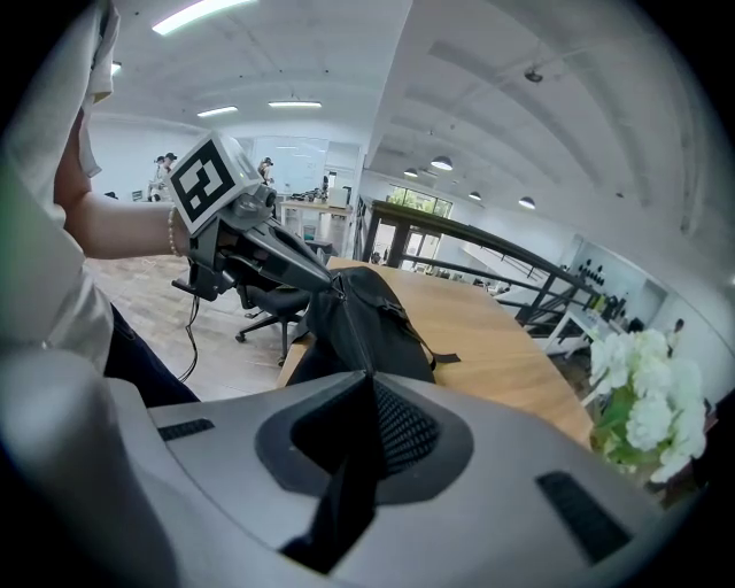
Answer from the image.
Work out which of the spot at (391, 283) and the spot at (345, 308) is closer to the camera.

The spot at (345, 308).

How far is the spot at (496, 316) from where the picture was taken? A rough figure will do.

0.58 meters.

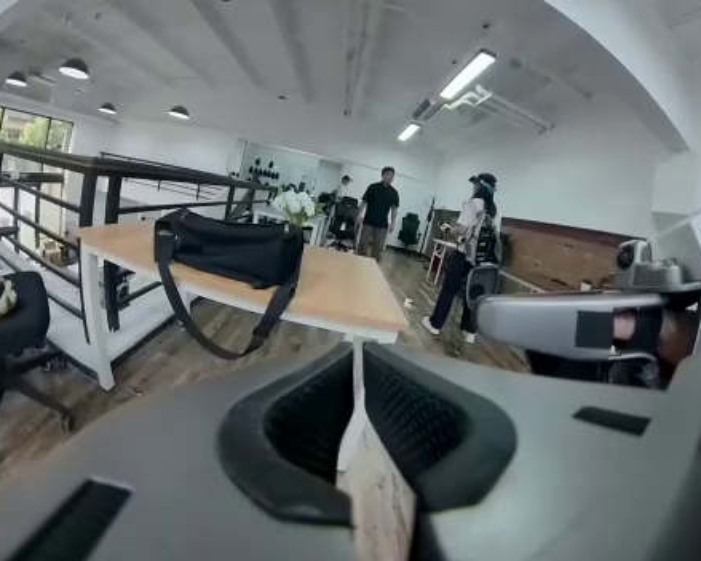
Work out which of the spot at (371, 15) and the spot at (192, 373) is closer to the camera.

The spot at (192, 373).

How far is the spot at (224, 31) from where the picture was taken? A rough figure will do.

2.34 meters.

